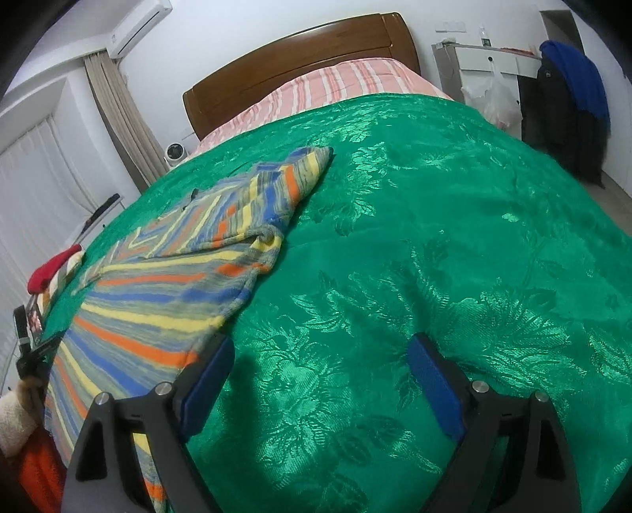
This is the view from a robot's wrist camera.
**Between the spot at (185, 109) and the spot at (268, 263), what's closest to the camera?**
The spot at (268, 263), I think.

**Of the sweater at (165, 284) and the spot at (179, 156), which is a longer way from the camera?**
Looks like the spot at (179, 156).

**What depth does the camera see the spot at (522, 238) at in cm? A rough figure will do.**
The camera is 11 cm from the spot at (522, 238).

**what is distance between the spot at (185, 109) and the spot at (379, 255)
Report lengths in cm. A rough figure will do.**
Straight line: 222 cm.

